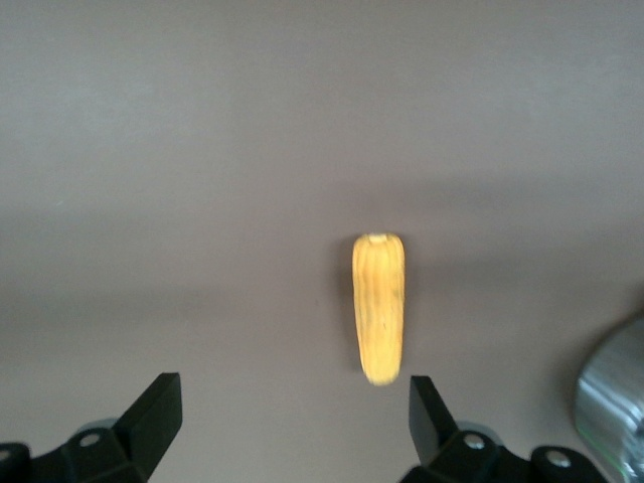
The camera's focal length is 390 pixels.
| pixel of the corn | (378, 307) |
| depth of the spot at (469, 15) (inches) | 13.5 |
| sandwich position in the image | not in frame |
